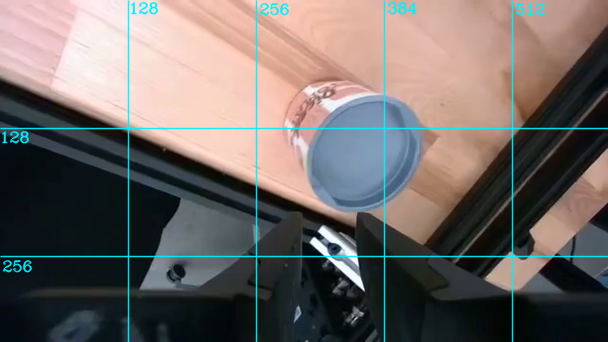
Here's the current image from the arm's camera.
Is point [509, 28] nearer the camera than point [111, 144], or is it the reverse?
Point [111, 144].
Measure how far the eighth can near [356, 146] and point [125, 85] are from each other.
12.9 cm.
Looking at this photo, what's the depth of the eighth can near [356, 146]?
15.1 cm.
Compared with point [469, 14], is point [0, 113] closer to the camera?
Yep.
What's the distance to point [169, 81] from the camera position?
17.0 cm.
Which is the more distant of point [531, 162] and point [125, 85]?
Point [531, 162].
